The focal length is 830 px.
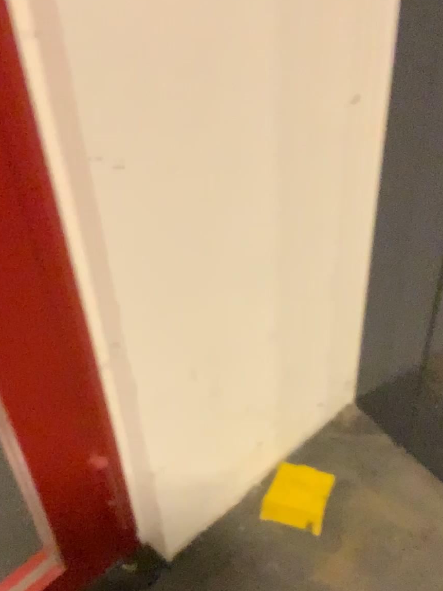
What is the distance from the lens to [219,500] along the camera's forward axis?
1397 mm

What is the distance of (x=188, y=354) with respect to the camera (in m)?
1.10

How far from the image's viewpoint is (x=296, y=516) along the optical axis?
1.39 meters

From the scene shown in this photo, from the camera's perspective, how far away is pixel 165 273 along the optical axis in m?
0.98

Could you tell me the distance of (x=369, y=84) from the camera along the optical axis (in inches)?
42.4

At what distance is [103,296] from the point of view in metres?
0.96

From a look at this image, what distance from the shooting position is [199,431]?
123cm

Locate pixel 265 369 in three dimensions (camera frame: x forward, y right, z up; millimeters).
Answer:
(1275, 68, -115)

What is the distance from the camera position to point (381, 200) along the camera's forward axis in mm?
1232

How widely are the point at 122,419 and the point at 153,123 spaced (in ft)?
1.46

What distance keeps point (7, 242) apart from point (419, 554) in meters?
0.88

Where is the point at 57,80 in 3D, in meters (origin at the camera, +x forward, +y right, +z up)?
(0.76, -0.15, 0.19)

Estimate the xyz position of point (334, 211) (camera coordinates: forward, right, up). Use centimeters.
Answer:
(118, 16, 12)

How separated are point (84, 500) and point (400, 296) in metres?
0.57

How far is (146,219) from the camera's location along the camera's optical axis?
911mm
